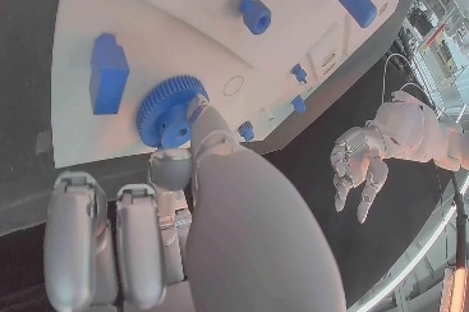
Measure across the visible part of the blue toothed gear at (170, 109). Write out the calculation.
Actual span ≈ 5.7 cm
Edges: (153, 146), (187, 76)
Span in the image = √((187 − 153)² + (146 − 76)²) = 78 px
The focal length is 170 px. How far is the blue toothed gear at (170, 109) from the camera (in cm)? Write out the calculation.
Distance from the camera = focal length × actual span ÷ span in the image = 170 × 5.7 ÷ 78 = 12.4 cm
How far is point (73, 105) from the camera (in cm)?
8.7
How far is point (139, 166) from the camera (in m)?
0.210
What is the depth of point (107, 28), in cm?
6.7
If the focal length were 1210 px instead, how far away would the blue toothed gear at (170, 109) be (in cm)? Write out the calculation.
Distance from the camera = focal length × actual span ÷ span in the image = 1210 × 5.7 ÷ 78 = 88.4 cm
